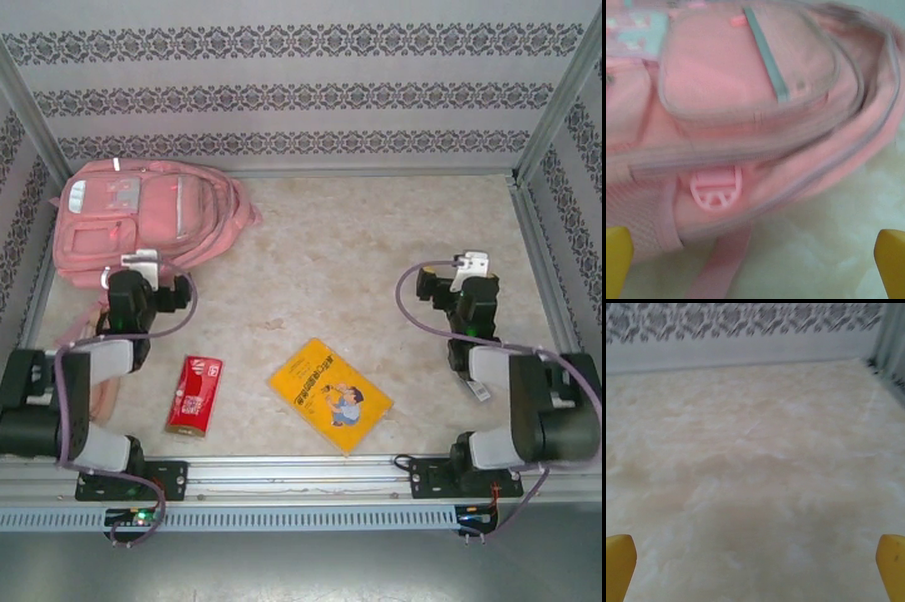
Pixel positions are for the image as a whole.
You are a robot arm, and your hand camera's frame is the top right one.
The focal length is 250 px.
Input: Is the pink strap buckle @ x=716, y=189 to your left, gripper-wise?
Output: Yes.
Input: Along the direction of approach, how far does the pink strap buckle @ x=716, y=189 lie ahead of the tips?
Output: 0.057 meters from the fingertips.
